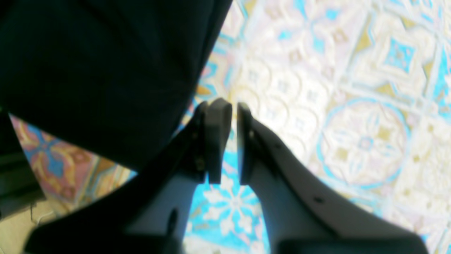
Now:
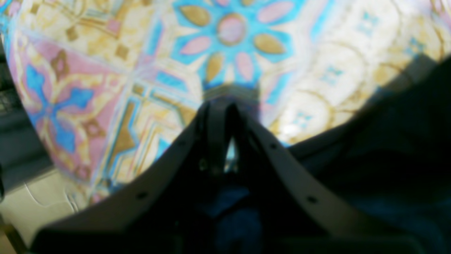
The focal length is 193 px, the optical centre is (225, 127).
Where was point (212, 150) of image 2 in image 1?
on the gripper
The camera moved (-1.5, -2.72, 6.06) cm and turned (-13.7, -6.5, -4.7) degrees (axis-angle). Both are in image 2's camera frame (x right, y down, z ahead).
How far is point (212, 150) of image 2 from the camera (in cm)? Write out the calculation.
Match in image 1: it moves with the camera, so can't triangulate
Depth ≈ 9.3 cm
